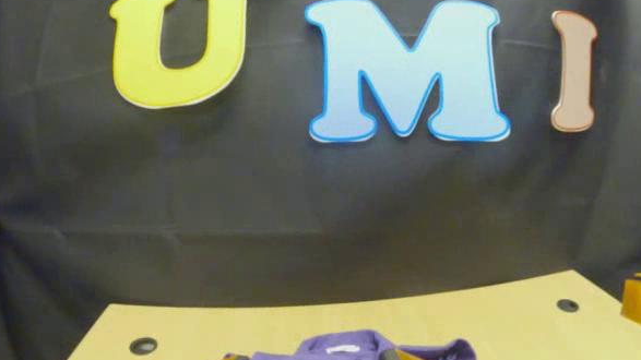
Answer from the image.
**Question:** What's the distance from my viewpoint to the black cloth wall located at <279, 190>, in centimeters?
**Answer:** 69.6

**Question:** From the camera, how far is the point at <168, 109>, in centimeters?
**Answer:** 67.2

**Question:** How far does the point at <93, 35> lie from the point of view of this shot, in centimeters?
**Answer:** 65.5

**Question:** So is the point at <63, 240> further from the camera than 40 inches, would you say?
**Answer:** no

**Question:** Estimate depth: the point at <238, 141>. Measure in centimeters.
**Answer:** 68.6

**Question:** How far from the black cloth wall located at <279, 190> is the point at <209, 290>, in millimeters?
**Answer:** 303

